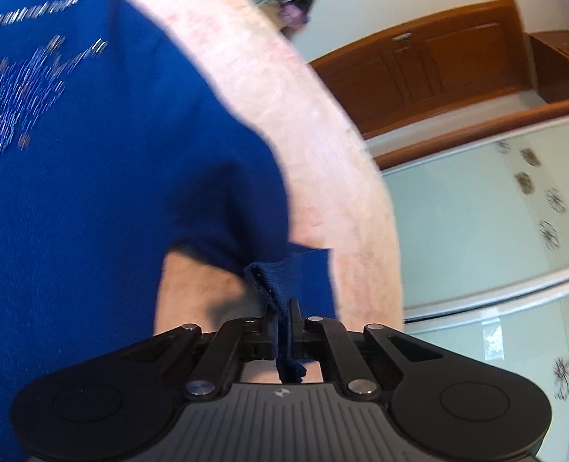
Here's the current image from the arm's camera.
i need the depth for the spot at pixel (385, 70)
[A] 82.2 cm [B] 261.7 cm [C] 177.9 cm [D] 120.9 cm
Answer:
C
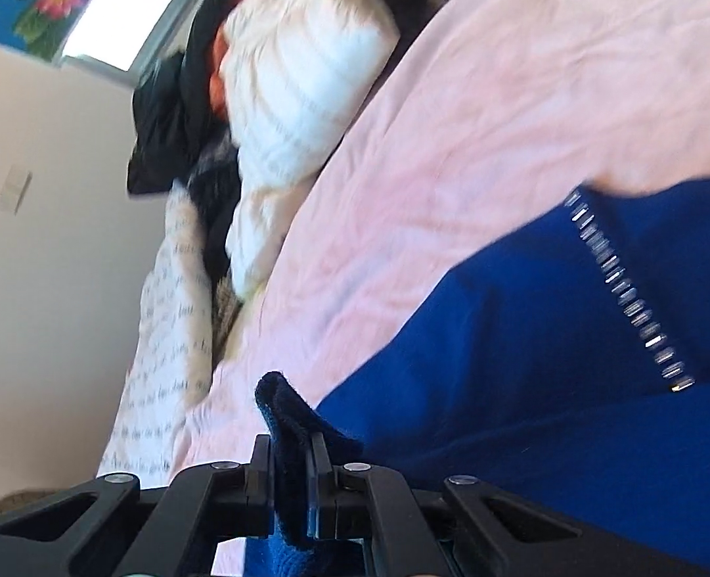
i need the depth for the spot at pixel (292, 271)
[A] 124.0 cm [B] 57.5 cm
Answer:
B
